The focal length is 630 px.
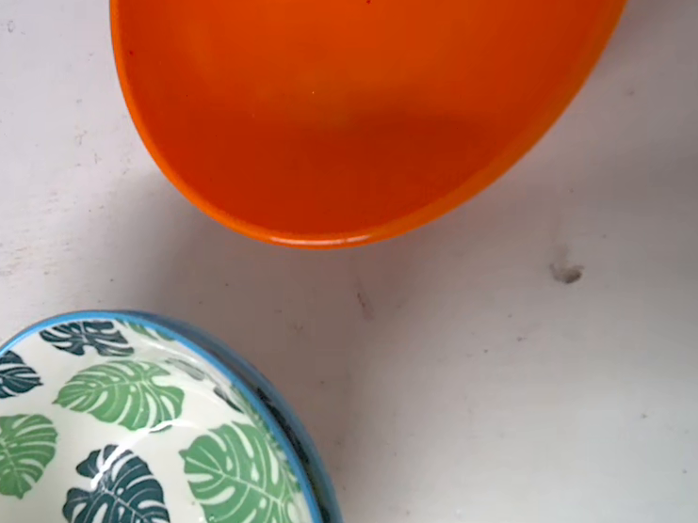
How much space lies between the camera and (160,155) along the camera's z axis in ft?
0.51

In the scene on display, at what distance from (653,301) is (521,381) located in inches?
1.37

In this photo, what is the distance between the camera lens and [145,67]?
0.16 m

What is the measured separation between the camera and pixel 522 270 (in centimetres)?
18.8

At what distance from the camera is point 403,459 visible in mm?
193

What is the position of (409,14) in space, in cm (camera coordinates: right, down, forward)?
(1.3, -6.0, 19.0)

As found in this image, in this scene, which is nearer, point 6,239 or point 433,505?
point 433,505

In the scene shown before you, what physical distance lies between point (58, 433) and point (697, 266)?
17.5 centimetres

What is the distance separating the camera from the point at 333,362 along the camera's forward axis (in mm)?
199

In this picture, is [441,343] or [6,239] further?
[6,239]

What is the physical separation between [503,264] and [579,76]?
0.06 m

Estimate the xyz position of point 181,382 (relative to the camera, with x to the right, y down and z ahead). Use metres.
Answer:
(-0.049, 0.033, 0.178)

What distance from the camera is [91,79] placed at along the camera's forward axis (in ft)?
0.74

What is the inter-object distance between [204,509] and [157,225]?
0.09 meters

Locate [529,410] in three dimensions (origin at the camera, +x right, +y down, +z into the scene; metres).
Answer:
(0.047, 0.039, 0.187)

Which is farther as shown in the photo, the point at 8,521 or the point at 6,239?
the point at 6,239

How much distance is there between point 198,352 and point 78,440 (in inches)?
2.98

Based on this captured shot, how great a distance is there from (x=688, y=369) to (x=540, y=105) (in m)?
0.08

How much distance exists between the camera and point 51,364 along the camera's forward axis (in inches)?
6.18

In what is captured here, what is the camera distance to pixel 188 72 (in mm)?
170

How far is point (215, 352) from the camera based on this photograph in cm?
14.2
